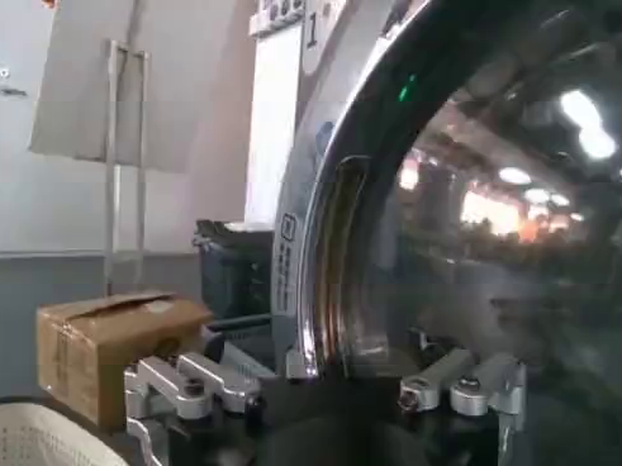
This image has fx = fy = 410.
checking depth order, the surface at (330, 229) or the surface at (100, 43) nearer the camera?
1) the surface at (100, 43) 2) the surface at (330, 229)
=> 2)
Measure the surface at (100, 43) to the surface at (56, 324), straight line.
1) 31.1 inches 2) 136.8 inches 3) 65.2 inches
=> 1)
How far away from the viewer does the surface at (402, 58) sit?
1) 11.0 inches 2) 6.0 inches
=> 1)
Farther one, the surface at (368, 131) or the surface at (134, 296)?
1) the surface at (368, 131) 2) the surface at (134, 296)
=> 2)
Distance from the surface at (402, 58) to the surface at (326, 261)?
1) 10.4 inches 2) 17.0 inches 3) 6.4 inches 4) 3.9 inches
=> 3)
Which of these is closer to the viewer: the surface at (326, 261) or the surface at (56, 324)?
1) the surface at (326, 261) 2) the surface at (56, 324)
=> 1)
